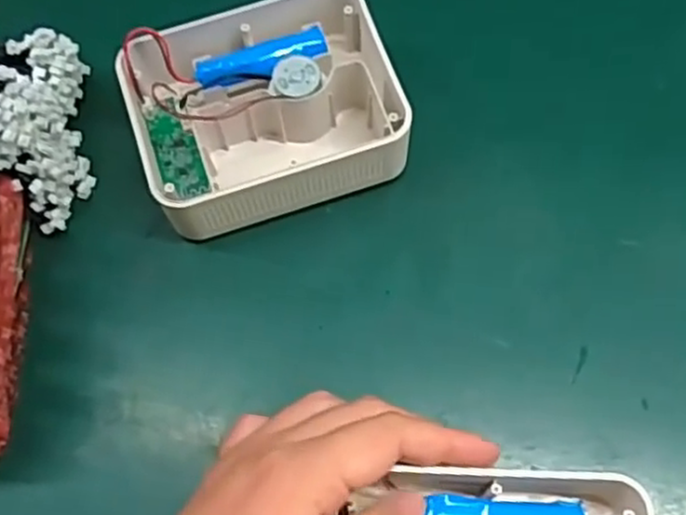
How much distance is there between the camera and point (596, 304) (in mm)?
354

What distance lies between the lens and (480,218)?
37.2 cm

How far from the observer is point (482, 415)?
0.336 meters

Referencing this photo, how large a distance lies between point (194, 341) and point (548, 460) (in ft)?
0.578

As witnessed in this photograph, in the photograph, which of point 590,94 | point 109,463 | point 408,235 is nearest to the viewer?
point 109,463

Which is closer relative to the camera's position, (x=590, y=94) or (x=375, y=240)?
(x=375, y=240)

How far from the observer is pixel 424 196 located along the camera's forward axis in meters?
0.375

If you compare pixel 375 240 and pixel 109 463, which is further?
pixel 375 240

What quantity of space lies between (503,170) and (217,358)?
0.175 m

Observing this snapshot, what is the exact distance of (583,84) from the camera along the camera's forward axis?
40.7 centimetres

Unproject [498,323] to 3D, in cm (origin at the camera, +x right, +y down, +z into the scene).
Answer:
(7.5, 3.3, 35.0)

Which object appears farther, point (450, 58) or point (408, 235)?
point (450, 58)

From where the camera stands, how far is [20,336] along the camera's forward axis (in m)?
0.349

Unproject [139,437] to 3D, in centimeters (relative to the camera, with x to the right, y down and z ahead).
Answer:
(-9.5, 8.4, 33.3)

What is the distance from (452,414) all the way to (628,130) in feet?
0.597

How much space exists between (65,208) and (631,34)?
12.56 inches

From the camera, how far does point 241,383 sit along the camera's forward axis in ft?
1.126

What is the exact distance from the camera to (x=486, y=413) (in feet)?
1.102

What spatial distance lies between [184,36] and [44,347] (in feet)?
0.552

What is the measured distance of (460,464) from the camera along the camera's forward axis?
0.286 m

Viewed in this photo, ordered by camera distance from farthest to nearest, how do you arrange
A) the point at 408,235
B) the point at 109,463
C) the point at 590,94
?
the point at 590,94
the point at 408,235
the point at 109,463

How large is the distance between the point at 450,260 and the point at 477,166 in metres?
0.056

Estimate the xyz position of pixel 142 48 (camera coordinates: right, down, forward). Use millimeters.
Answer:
(-99, -102, 373)
